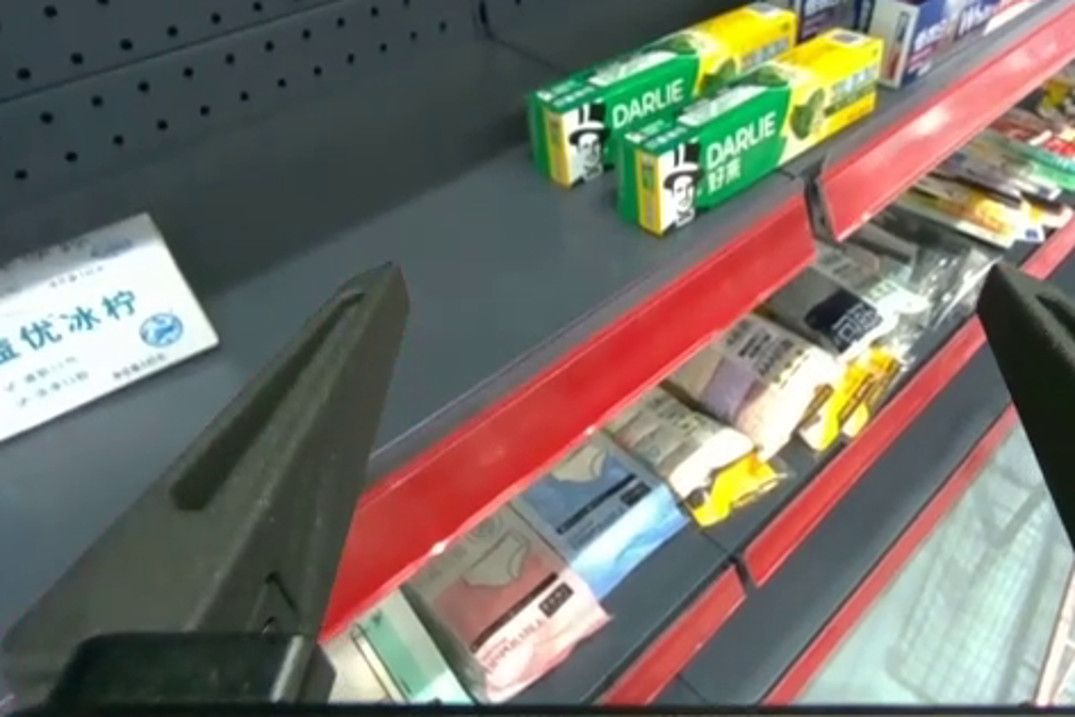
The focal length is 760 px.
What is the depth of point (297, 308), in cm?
36.0
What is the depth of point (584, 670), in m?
0.65
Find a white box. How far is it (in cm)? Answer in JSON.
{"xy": [51, 342], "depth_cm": 30.3}
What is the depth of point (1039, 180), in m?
1.17
